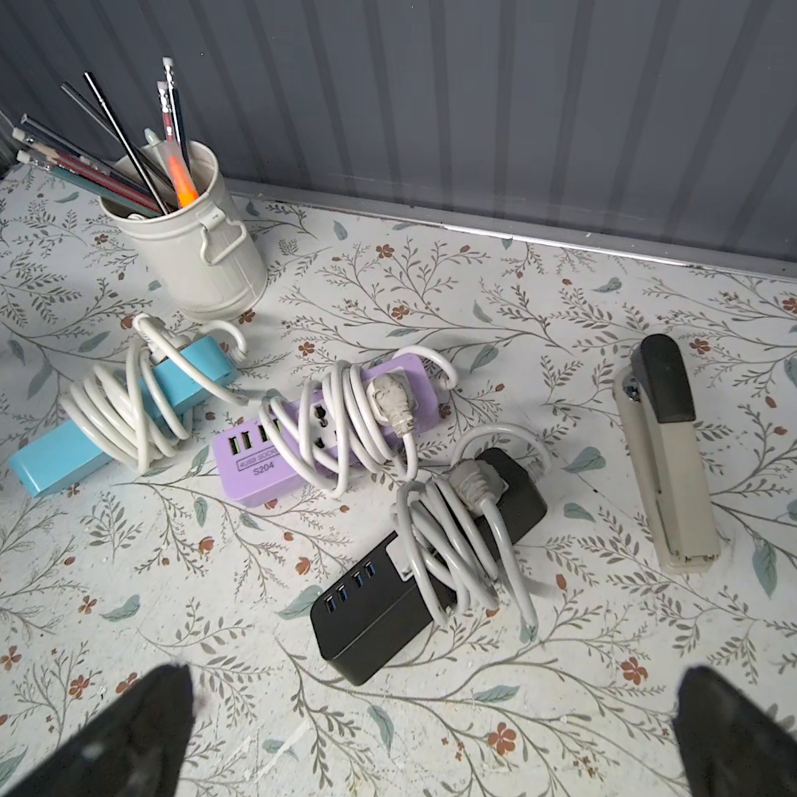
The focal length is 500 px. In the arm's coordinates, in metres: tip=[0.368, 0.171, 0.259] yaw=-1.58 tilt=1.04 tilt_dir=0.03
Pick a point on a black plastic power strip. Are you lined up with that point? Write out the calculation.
Black plastic power strip: pixel (364, 621)
Going straight down, the gripper lands at: (467, 736)
Error right in the image: about -0.057 m
Error up in the image: about 0.051 m
Image right, in the arm's axes = (cos(yaw), sin(yaw)) = (cos(-1.58), sin(-1.58)) = (-0.009, -1.000)
Image up, in the arm's axes = (-sin(yaw), cos(yaw)) = (1.000, -0.009)
Move = error right * image right + error up * image up = -0.057 * (-0.009, -1.000) + 0.051 * (1.000, -0.009) = (0.052, 0.057) m
Goal = tip + move = (0.368, 0.171) + (0.052, 0.057) = (0.420, 0.228) m
Length of the move = sqrt(0.052^2 + 0.057^2) = 0.077 m
Lined up (within 0.02 m)? 0.077 >= 0.02, so no
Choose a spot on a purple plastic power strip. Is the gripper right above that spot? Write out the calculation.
Purple plastic power strip: pixel (272, 475)
Going straight down, the gripper lands at: (467, 736)
Error right in the image: about -0.127 m
Error up in the image: about 0.140 m
Image right, in the arm's axes = (cos(yaw), sin(yaw)) = (cos(-1.58), sin(-1.58)) = (-0.009, -1.000)
Image up, in the arm's axes = (-sin(yaw), cos(yaw)) = (1.000, -0.009)
Move = error right * image right + error up * image up = -0.127 * (-0.009, -1.000) + 0.140 * (1.000, -0.009) = (0.141, 0.126) m
Goal = tip + move = (0.368, 0.171) + (0.141, 0.126) = (0.509, 0.297) m
Length of the move = sqrt(0.141^2 + 0.126^2) = 0.189 m
Lined up (within 0.02 m)? 0.189 >= 0.02, so no
